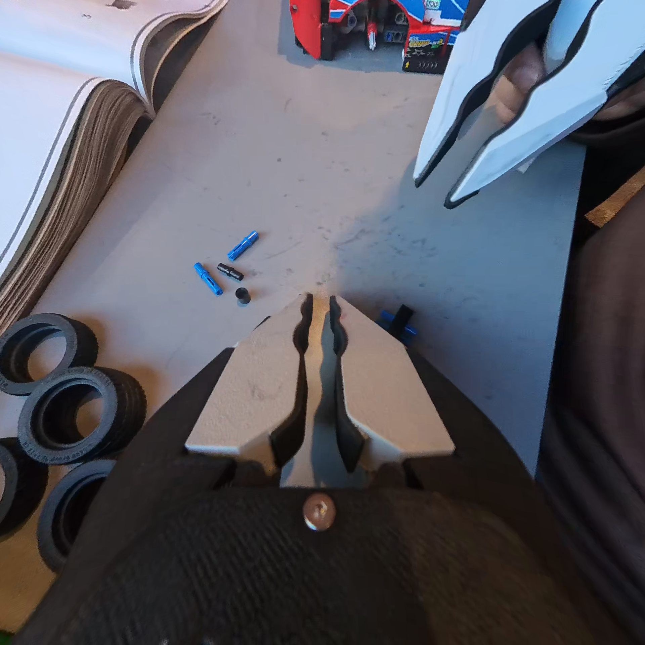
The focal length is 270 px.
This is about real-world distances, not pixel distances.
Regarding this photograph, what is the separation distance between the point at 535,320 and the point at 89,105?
29.9 cm

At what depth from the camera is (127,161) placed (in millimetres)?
194

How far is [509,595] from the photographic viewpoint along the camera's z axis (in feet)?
0.13

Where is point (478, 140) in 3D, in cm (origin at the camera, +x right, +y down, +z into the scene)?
(12.1, -14.1, 21.1)

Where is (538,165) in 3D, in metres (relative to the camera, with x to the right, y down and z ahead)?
(0.163, -0.119, 0.205)

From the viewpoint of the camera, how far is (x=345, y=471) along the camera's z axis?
0.450ft

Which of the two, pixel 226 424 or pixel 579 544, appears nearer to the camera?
pixel 226 424

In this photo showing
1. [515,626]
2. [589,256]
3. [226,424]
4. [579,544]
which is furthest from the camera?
[589,256]

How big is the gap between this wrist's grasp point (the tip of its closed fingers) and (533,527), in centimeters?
12.1

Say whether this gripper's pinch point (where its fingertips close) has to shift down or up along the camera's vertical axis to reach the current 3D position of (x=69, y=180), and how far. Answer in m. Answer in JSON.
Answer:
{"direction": "up", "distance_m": 0.068}

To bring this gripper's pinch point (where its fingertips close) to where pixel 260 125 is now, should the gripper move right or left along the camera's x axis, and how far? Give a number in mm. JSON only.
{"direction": "left", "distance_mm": 47}

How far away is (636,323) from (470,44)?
174 mm

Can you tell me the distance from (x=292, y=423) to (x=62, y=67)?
0.26 m

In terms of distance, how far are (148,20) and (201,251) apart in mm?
172

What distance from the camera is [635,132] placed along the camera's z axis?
7.45 inches

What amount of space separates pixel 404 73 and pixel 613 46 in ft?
0.57

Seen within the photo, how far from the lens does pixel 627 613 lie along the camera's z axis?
159mm

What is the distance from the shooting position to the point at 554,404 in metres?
0.17

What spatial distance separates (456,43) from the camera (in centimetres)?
12.4

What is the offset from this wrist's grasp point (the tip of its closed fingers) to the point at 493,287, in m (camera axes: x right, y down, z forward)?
(0.110, -0.007, 0.021)

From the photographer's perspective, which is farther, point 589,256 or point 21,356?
point 589,256

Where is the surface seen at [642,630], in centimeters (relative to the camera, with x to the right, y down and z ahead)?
(18.4, 17.7, 15.6)

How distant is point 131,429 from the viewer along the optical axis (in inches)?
5.23

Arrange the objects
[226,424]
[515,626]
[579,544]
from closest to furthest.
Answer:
1. [515,626]
2. [226,424]
3. [579,544]

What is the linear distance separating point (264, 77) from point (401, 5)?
4.43 inches

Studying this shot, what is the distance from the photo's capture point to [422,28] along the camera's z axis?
0.694 feet
